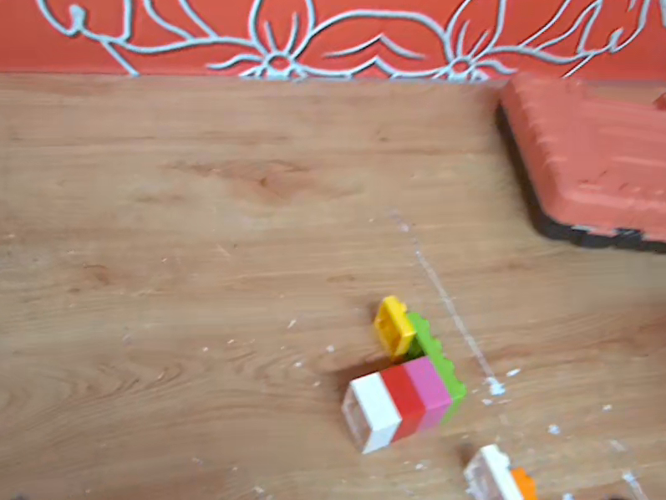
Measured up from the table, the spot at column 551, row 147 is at 5.4 cm.
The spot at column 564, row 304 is 0.0 cm above the table.
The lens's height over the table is 33.5 cm.
